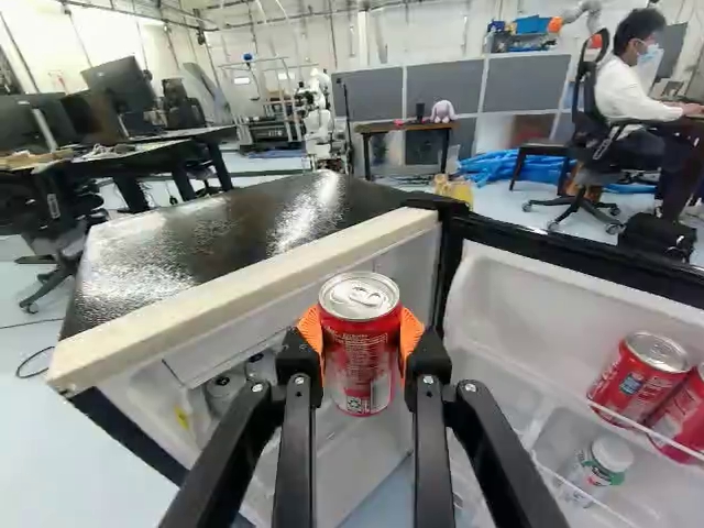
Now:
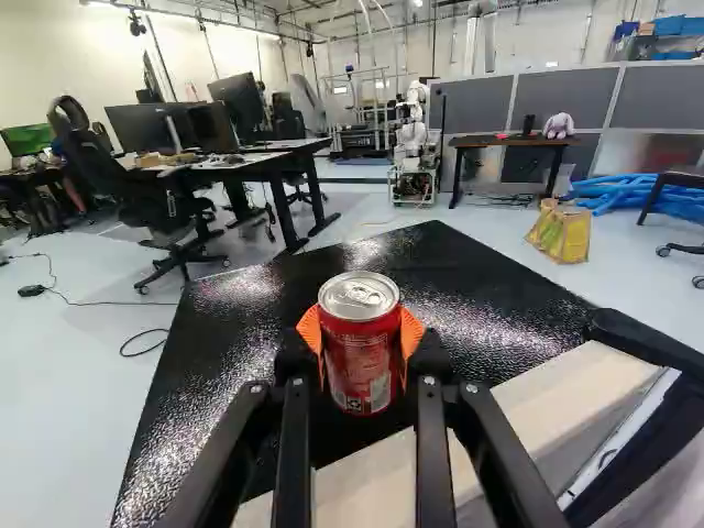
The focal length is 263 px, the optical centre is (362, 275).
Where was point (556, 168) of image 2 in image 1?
[445, 149]
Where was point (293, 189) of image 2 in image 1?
[201, 184]
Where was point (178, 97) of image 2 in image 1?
[42, 88]
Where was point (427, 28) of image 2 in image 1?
[324, 20]
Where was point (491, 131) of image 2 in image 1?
[390, 118]
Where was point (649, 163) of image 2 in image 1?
[515, 140]
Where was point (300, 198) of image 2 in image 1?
[211, 193]
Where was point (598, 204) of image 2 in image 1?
[481, 177]
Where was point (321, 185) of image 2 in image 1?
[234, 179]
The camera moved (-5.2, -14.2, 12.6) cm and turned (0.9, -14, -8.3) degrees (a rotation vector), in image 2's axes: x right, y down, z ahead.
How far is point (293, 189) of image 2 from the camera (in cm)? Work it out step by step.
Same point in image 1: (201, 184)
Lens distortion: small
Without the rotation = (201, 184) rotated by (-0.9, 14, 8.3) degrees = (292, 182)
Disparity in y = 182 - 189 = -7 px, too small to triangulate
Depth by eye ≈ 398.4 cm
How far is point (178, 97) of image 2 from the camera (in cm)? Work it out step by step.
Same point in image 1: (42, 88)
Lens distortion: too large to triangulate
Depth by eye ≈ 513.4 cm
